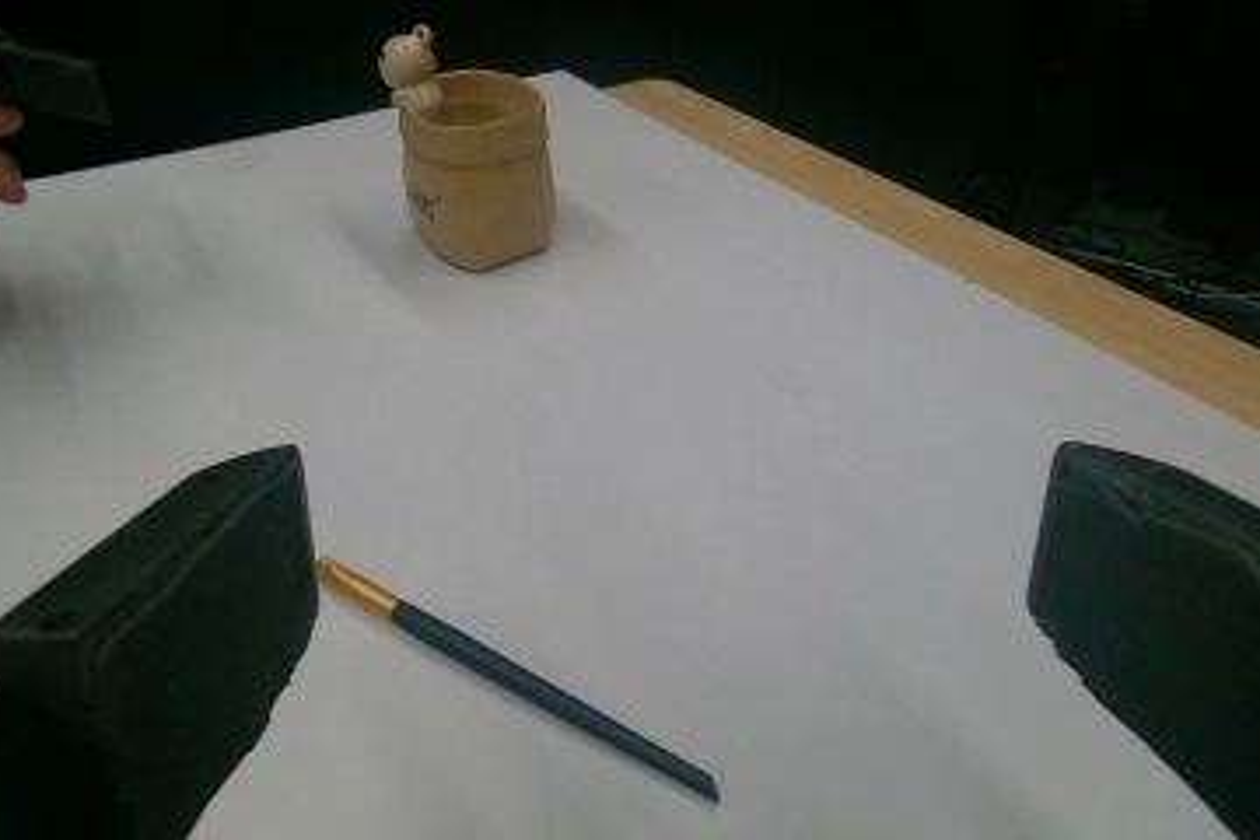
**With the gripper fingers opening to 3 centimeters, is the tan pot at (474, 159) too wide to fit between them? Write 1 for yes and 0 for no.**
1

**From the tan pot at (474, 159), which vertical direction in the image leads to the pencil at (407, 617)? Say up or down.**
down

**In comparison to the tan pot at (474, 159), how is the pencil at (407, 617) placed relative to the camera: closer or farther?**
closer

